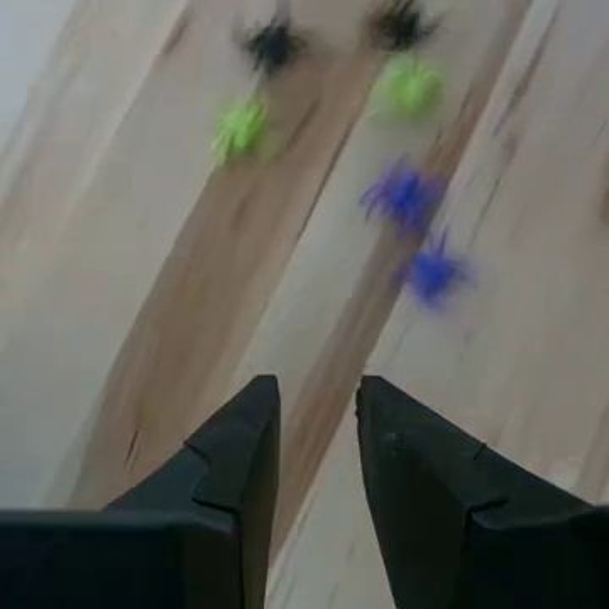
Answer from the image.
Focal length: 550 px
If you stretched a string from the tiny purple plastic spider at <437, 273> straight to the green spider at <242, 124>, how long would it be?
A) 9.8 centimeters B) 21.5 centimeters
A)

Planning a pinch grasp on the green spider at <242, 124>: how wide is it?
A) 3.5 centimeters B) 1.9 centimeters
B)

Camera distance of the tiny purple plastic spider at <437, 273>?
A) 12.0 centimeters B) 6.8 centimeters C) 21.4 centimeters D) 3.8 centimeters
C)

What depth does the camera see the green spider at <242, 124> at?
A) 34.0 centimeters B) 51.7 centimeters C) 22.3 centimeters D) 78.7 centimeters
C)

